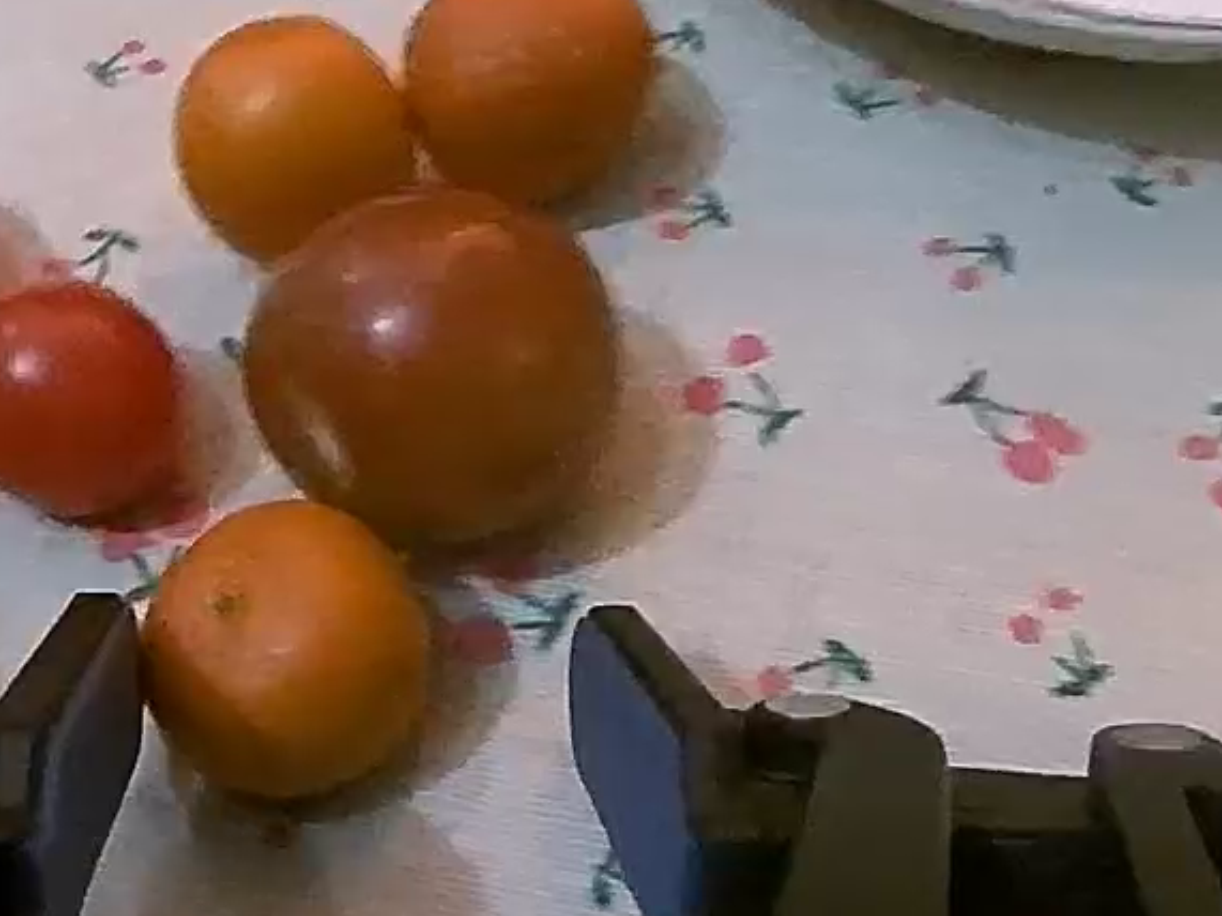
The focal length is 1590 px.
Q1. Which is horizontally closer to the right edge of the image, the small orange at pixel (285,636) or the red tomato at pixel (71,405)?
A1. the small orange

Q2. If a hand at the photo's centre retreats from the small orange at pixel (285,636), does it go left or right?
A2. right

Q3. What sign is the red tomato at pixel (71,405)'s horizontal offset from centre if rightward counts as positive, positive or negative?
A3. negative

